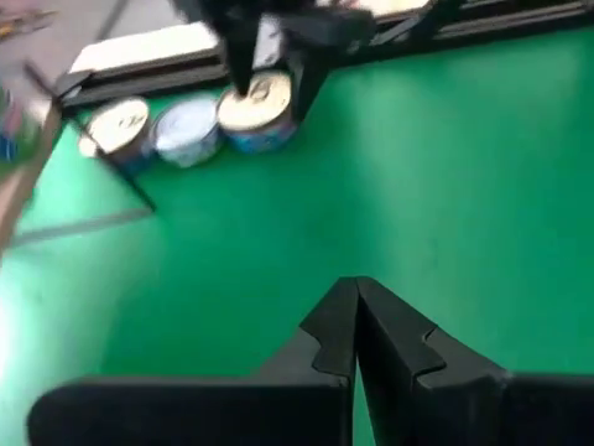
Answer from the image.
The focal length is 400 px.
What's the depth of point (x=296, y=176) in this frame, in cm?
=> Point (x=296, y=176) sits about 41.2 cm away.
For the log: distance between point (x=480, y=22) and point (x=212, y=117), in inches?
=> I get 13.1 in.
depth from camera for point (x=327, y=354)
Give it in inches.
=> Looks like 2.5 in.
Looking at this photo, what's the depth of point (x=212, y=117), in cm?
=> Estimated at 45.0 cm.
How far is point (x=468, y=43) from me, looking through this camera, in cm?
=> Maybe 45.7 cm.
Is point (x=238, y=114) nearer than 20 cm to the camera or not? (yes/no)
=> No
